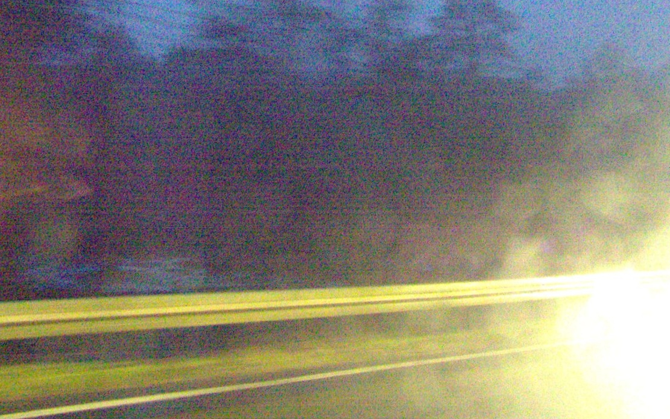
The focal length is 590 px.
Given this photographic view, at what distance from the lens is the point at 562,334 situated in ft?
24.4

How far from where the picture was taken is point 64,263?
33.3 metres

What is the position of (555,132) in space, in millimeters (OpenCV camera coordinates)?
(16987, -5680, 45766)

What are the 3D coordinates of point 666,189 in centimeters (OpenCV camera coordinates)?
(2415, -141, 4324)

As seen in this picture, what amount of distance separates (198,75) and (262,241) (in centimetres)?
1064

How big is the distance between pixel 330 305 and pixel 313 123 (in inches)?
742

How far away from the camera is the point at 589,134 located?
4490cm

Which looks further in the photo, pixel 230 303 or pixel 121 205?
pixel 121 205

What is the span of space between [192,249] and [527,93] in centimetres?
2862

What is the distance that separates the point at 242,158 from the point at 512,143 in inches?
905

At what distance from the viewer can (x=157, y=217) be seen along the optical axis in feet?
20.0

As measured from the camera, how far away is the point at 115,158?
97.9 ft

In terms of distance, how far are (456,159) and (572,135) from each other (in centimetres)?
987

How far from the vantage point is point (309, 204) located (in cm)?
2368

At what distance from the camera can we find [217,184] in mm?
26675

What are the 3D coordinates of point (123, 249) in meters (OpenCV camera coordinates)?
(-11.90, 2.14, 33.44)

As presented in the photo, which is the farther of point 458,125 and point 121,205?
point 458,125

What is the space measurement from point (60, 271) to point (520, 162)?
29.7 meters

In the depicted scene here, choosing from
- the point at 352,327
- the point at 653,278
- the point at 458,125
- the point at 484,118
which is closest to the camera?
the point at 653,278

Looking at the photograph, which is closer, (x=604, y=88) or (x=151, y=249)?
(x=151, y=249)

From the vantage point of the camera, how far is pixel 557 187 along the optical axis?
144 feet

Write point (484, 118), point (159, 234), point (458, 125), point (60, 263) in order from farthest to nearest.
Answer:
point (458, 125) → point (484, 118) → point (60, 263) → point (159, 234)

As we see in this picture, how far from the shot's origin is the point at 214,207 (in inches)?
1171
